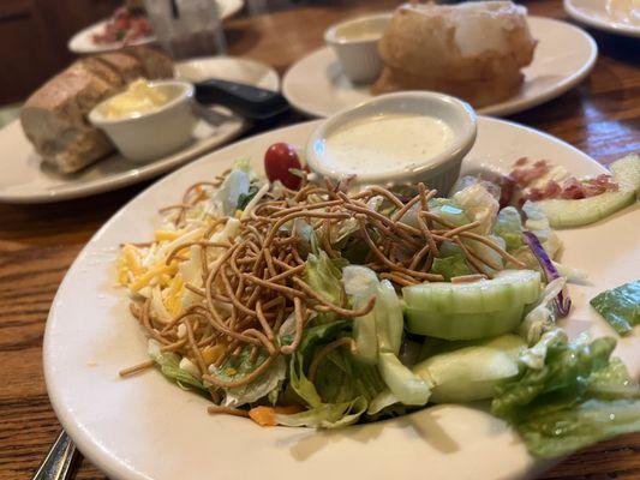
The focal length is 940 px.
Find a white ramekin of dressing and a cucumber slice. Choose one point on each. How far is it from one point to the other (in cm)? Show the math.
White ramekin of dressing: pixel (395, 141), depth ~ 42.5 cm
Cucumber slice: pixel (474, 294), depth ~ 30.9 cm
Offset in the image plane ~ 6.5 cm
Depth offset = 42.5 - 30.9 = 11.6 cm
Total distance = sqrt(offset in the image plane**2 + depth offset**2) = sqrt(6.5**2 + 11.6**2) = 13.3 cm
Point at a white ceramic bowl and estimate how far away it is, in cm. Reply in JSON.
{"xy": [411, 107], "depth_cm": 43.9}
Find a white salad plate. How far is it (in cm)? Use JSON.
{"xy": [537, 87], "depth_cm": 49.2}
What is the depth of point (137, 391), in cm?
33.3
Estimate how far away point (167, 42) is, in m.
0.687
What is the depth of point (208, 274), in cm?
36.1
